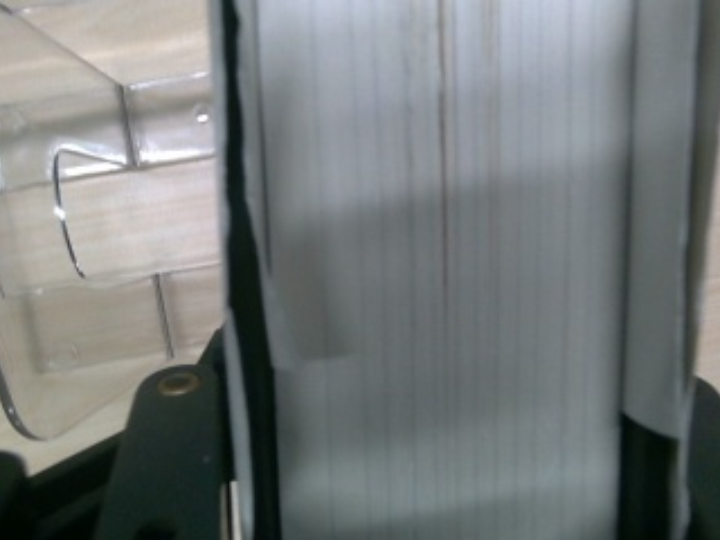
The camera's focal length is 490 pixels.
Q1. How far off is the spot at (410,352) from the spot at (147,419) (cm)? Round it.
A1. 4cm

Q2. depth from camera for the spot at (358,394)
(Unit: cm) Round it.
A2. 6cm

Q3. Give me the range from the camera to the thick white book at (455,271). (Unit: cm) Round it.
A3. 6cm

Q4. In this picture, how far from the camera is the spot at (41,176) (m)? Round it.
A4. 0.24m

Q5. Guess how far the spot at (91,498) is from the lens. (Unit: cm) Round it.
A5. 6cm

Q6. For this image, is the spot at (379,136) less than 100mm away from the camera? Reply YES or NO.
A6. YES

